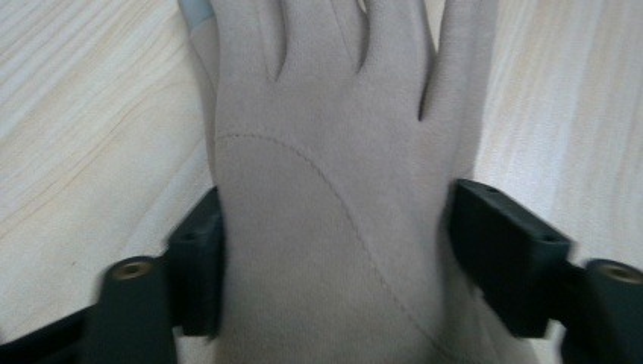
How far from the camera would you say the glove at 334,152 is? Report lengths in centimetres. Its depth is about 9cm.
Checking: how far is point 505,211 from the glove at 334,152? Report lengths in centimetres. Roughly 4cm.
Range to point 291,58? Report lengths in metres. The depth is 0.10m.
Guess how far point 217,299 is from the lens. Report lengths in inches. Roughly 3in from the viewpoint.
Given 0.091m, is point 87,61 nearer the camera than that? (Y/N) N
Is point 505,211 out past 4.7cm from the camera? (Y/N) Y
